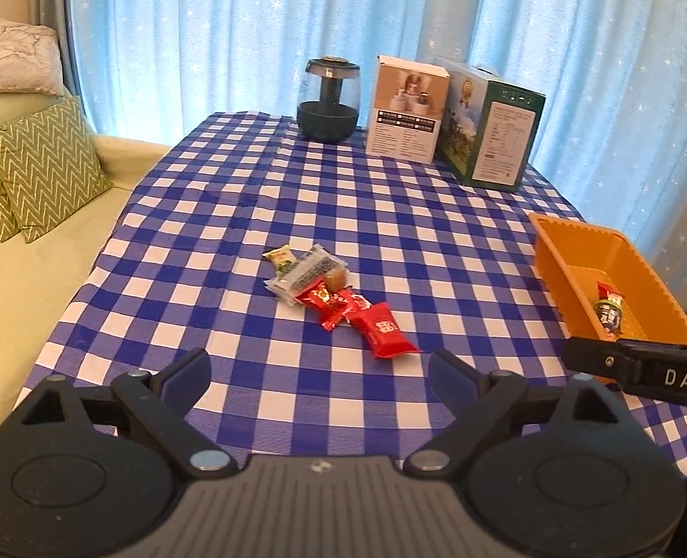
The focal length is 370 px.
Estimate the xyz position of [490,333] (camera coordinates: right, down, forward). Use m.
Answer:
(0.161, 0.060, 0.386)

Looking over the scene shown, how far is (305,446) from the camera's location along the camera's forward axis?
26.7 centimetres

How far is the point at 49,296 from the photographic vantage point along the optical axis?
2.370ft

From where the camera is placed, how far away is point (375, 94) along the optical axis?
2.065ft

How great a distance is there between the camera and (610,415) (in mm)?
68

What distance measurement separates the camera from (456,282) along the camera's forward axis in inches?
17.42

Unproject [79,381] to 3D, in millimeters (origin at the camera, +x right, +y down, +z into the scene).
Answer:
(-227, 93, 259)

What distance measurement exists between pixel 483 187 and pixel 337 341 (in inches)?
18.37

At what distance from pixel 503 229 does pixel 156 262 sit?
0.499 m

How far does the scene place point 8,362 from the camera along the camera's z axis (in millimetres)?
562

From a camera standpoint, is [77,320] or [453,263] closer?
[77,320]

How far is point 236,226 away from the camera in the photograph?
46.1 cm

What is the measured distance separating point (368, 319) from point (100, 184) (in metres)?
1.138

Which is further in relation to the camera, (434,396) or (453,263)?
(453,263)

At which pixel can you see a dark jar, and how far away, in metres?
(328,100), 0.693 metres

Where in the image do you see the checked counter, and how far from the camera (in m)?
(210, 206), 0.489 m

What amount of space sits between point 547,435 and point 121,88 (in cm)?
147.0

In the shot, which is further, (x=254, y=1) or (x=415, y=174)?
(x=254, y=1)

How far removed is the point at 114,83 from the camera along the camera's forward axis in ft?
3.455
